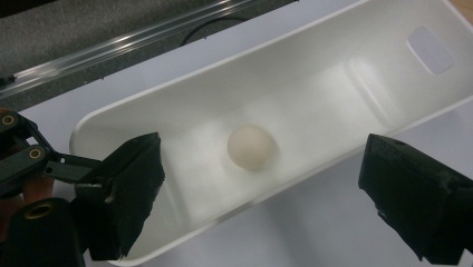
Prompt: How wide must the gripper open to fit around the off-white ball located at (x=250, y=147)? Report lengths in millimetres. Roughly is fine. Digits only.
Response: 44

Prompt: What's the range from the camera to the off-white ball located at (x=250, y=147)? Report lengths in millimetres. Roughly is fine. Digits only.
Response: 245

